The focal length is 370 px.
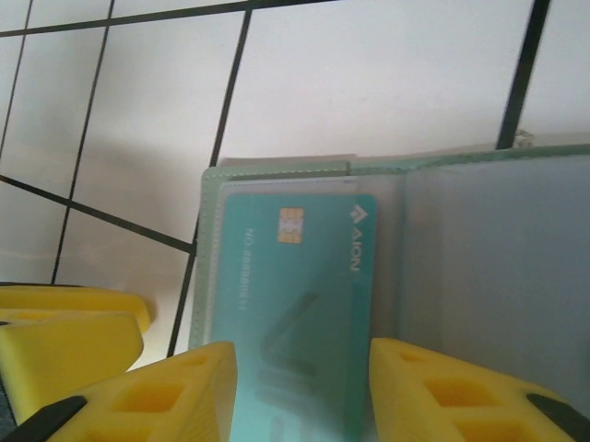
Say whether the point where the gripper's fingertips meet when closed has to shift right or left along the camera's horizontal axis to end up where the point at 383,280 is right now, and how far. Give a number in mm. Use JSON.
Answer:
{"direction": "right", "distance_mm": 24}

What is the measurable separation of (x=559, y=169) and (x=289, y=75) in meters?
0.088

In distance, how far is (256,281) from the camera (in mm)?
118

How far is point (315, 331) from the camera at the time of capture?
4.18 inches

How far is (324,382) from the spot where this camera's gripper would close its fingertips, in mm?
16

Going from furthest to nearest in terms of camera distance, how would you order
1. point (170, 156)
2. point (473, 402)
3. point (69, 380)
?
point (170, 156)
point (69, 380)
point (473, 402)

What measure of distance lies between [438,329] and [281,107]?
0.293ft

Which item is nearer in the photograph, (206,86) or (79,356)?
(79,356)

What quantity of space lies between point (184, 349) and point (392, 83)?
12.4 cm

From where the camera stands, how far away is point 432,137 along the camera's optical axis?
103 mm

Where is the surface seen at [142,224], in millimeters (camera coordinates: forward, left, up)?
(165, 69, 0)

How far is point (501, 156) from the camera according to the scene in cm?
9.4

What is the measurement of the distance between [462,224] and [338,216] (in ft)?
0.110

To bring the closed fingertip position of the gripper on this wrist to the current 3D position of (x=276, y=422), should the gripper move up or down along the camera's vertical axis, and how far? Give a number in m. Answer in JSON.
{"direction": "down", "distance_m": 0.025}

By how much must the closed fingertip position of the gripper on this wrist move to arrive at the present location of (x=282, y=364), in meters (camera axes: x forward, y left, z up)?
(0.017, 0.006, -0.008)

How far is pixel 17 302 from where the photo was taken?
13.6 cm

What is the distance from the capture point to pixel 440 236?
0.100 m

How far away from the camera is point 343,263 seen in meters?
0.104

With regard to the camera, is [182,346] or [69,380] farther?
[182,346]

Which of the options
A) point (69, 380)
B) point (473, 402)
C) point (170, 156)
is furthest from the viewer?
point (170, 156)

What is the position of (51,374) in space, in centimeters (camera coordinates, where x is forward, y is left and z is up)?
(9.4, 6.4, -3.9)

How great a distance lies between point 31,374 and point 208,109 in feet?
0.355

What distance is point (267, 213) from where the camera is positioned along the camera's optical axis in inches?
4.65

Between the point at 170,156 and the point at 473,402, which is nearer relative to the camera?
the point at 473,402

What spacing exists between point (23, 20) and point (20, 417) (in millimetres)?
273

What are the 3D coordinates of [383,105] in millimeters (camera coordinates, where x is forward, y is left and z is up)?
(111, -27, 37)

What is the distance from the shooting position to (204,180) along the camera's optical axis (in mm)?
147
